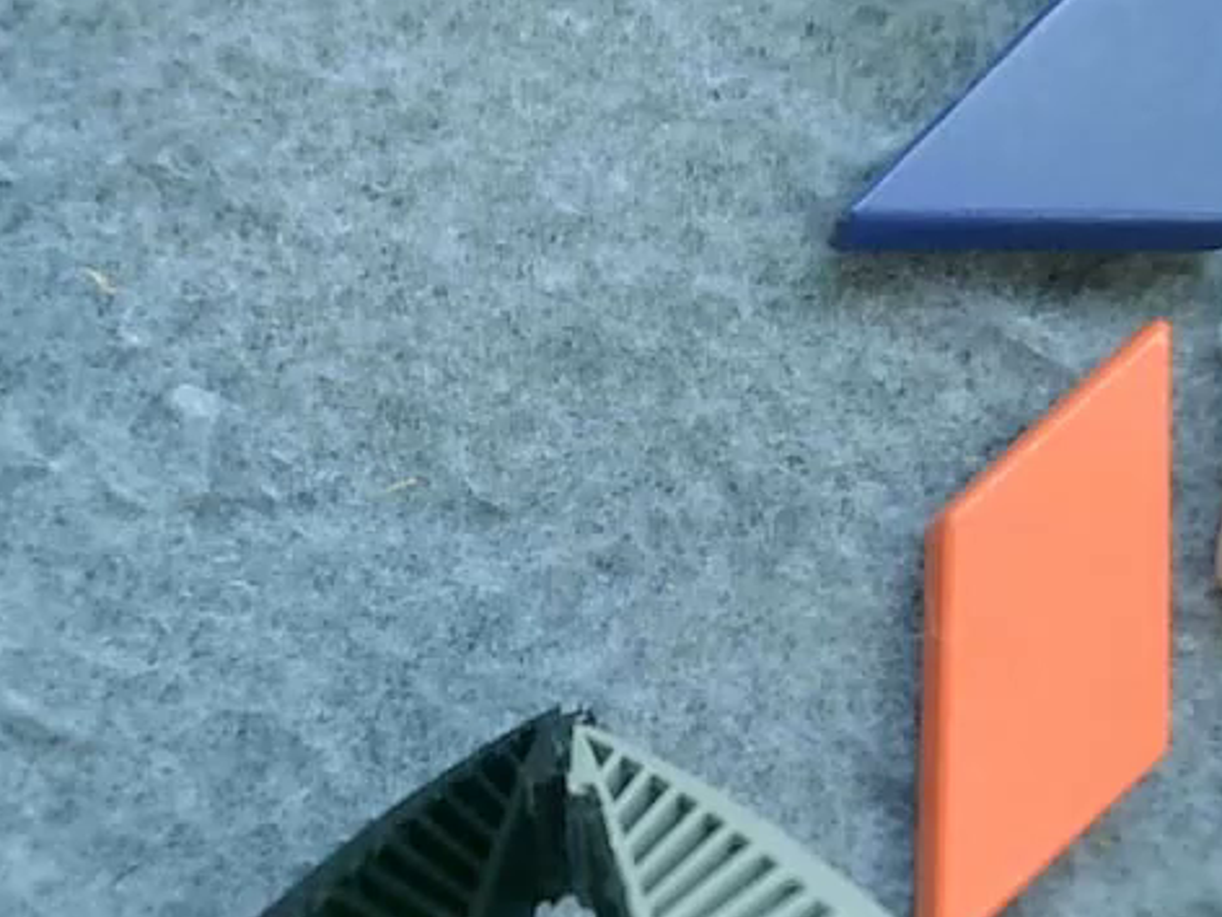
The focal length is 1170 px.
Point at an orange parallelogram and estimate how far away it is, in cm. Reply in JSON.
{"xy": [1049, 641], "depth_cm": 12.7}
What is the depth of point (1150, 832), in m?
0.134
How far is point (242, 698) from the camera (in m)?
0.134
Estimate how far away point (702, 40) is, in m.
0.141
